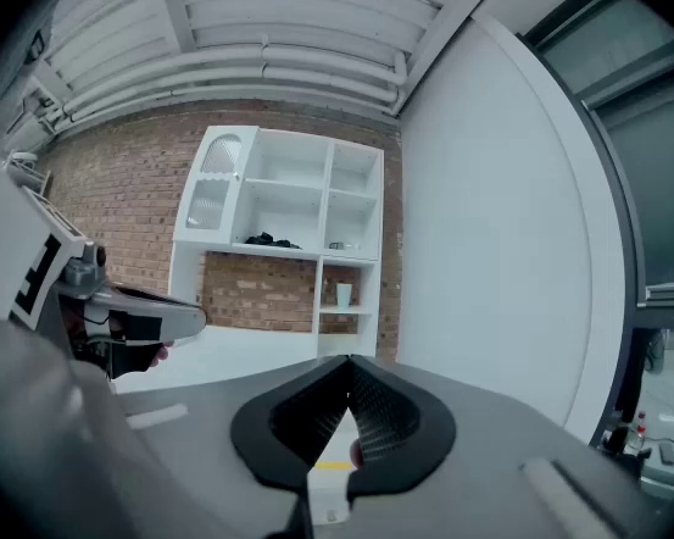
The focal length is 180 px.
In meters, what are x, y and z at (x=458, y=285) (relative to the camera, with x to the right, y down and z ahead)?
(0.555, 0.075, 0.732)

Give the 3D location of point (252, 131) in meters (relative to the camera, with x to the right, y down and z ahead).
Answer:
(-0.451, -0.716, 0.794)

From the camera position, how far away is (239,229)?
0.838 m

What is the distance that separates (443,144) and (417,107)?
56.8cm

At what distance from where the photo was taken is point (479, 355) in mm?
571

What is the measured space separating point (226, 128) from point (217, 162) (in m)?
0.216

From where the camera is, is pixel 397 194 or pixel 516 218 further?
pixel 397 194

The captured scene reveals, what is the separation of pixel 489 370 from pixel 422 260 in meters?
0.685

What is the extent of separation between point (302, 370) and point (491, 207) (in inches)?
33.29

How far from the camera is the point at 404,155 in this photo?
4.201 feet

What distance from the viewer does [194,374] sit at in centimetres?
70.2

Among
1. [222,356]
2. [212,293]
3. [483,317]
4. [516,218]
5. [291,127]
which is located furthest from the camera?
[291,127]

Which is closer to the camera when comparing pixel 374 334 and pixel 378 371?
pixel 378 371

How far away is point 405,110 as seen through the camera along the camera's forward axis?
123.6 centimetres

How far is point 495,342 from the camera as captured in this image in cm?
51.3

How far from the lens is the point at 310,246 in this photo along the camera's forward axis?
3.478ft

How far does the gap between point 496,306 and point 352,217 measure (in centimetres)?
88.9

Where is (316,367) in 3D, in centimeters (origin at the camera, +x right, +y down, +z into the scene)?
(-1.2, 5.4, 9.5)

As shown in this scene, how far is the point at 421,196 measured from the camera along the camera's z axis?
1.062m

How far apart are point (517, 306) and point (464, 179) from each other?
614mm

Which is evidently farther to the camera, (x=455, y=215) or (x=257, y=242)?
(x=257, y=242)

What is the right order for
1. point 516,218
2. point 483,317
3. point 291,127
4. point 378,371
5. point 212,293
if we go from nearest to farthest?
1. point 378,371
2. point 516,218
3. point 483,317
4. point 212,293
5. point 291,127

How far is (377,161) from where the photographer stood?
949 mm
